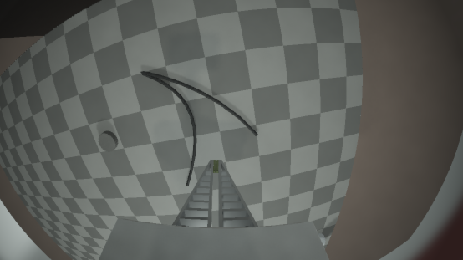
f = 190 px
Hey, is the cap within 15 inches of your fingertips right now? (yes/no)
Answer:
Yes
Quick one: lateral offset from the jaws to the point at column 192, row 135?
Answer:
1.5 inches to the left, approximately.
How far across, left or right, is the point at column 47, row 154 from the jaws?
Answer:
16.1 inches to the left, roughly.
Distance of the point at column 249, row 176 from the gripper fingertips?
Answer:
Around 6.7 inches to the point at column 249, row 176.
Please report the distance between the lens and the point at column 47, row 154.
Answer:
The point at column 47, row 154 sits about 12.5 inches away.
Would the point at column 192, row 135 remain out ahead of the end effector after it moves 2 inches forward? (yes/no)
Answer:
Yes
